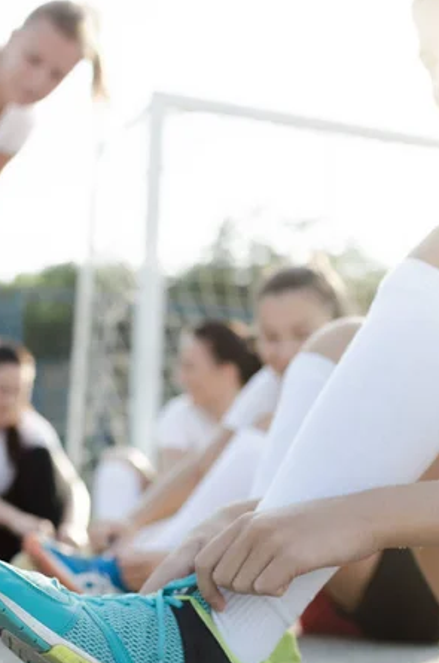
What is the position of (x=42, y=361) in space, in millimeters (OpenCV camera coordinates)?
(-2417, 416, 15306)

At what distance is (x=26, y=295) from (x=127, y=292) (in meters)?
9.10

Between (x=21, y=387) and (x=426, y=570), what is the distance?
8.12 ft

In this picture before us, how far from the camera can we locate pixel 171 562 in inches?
41.2

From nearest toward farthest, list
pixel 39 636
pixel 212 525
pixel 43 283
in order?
pixel 39 636
pixel 212 525
pixel 43 283

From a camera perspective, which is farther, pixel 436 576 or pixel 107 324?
pixel 107 324

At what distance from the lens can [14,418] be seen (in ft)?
11.5

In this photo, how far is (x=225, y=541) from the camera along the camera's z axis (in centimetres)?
91

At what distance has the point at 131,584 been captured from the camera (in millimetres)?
2126

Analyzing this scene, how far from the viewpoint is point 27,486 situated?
11.1 ft

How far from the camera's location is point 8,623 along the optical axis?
33.6 inches

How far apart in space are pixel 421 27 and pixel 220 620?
0.60 m

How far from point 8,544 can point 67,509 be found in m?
0.22

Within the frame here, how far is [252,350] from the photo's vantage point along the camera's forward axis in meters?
3.51

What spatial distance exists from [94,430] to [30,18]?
14.1 feet

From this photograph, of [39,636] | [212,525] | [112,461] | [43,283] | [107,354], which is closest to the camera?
[39,636]

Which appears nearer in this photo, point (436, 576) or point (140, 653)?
point (140, 653)

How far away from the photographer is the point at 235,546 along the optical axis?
0.90 m

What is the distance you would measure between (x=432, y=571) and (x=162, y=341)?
4800 mm

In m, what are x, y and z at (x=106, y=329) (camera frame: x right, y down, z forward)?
(-0.68, -0.01, 6.71)

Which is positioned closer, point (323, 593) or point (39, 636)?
point (39, 636)

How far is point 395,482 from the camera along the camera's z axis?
93 cm

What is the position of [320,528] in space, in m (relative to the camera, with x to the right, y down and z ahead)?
(0.08, 0.16, 0.89)
